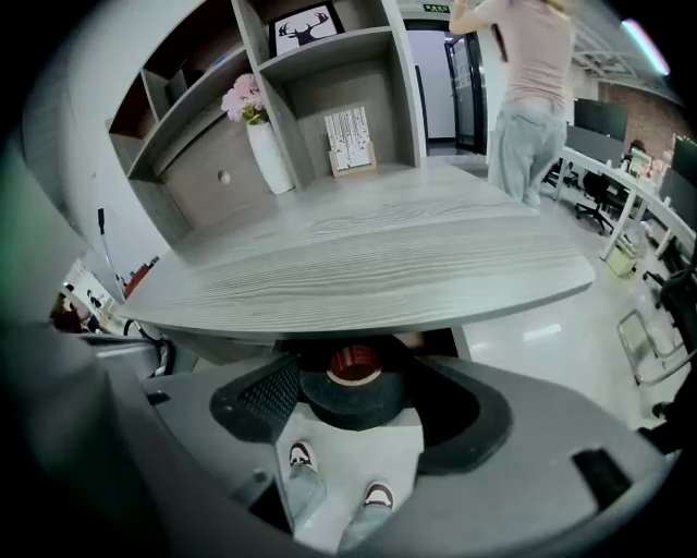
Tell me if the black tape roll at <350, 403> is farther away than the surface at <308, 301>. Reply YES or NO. NO
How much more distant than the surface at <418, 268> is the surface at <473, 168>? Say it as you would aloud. One hundred ninety-seven centimetres
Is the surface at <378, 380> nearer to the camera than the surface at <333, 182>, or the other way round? The surface at <378, 380>
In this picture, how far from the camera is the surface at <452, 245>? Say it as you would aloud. Ten centimetres
